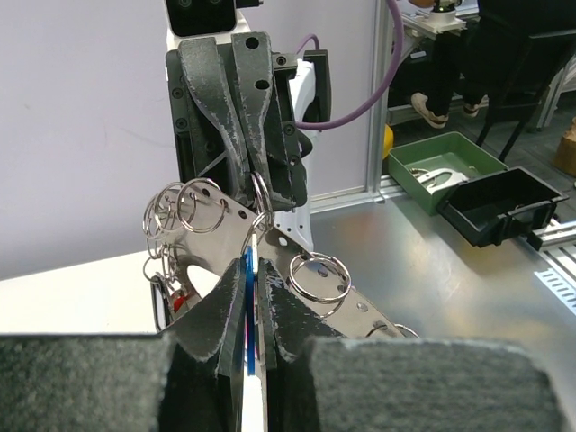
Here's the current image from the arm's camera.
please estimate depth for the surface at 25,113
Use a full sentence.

The distance between the lens and the surface at 25,113 is 64.3 cm.

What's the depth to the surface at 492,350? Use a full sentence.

The camera sees the surface at 492,350 at a depth of 3.4 cm.

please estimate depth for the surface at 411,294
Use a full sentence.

From the look of it, the surface at 411,294 is 69.4 cm from the camera.

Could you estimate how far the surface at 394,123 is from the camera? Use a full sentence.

Looking through the camera, the surface at 394,123 is about 255.5 cm away.

